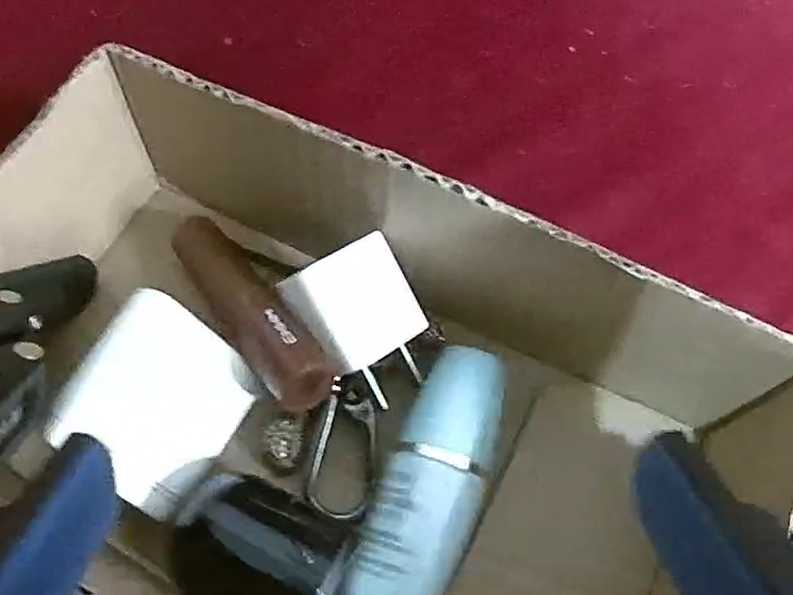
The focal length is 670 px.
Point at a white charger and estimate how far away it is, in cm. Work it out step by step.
Pixel: (356, 306)
Endpoints: (326, 256), (382, 359)
Size in the image = sqrt((382 - 326)^2 + (359 - 256)^2) = 117 px
Real size ≈ 3.0 cm
Depth = focal length * real size / size in the image = 670 * 3.0 / 117 = 17.2 cm
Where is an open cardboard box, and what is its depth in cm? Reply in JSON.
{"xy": [481, 202], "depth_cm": 15.1}
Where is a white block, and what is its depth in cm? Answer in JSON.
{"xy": [155, 398], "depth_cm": 16.4}
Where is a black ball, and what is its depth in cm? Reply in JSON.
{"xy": [242, 572], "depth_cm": 13.9}
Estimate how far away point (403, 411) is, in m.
0.191
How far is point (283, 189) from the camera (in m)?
0.191
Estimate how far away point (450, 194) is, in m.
0.153
